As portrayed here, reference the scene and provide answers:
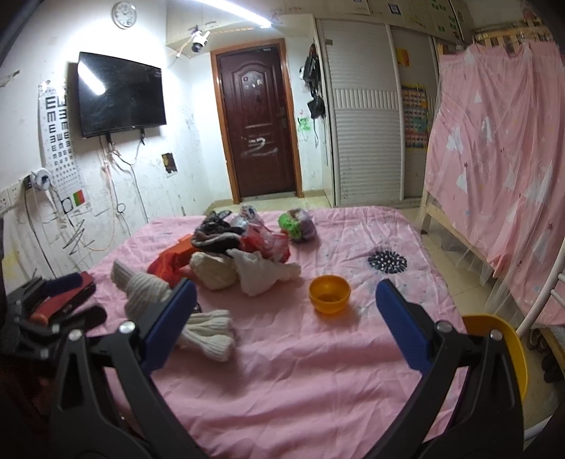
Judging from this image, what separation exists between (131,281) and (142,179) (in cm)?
155.6

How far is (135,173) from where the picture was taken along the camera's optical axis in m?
1.265

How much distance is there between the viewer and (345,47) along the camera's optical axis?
146.8cm

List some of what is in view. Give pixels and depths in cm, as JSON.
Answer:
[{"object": "orange bowl", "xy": [329, 294], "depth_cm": 21.1}]

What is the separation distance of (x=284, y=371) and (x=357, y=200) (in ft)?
7.069

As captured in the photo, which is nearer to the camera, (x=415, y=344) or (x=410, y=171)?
(x=415, y=344)

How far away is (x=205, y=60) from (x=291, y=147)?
1615 mm

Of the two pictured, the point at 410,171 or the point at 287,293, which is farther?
the point at 410,171

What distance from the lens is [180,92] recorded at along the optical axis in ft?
6.134

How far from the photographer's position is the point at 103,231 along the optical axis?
3.062 feet

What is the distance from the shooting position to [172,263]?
9.40 inches

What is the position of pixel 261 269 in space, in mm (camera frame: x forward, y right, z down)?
(218, -25, 48)

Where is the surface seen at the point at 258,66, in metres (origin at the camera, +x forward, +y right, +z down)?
(2.158, -0.337, -1.932)

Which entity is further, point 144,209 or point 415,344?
point 144,209

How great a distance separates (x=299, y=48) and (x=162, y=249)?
2642 millimetres

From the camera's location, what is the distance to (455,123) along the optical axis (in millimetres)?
1025

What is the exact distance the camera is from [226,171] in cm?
266.3

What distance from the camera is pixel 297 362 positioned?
0.145 m
